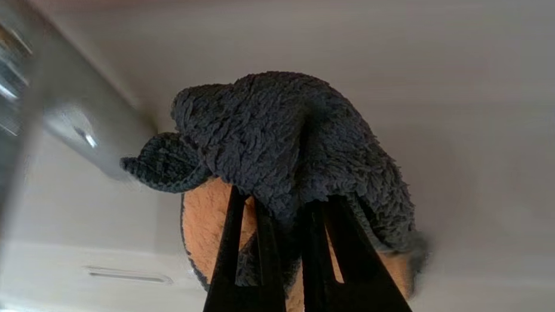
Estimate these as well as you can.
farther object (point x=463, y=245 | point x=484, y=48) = Point x=484, y=48
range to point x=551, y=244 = 0.198 m
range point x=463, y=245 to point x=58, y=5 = 0.290 m
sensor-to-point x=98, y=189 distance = 0.257 m
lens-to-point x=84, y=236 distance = 0.245 m
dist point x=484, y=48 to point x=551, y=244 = 0.118 m
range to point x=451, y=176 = 0.221 m
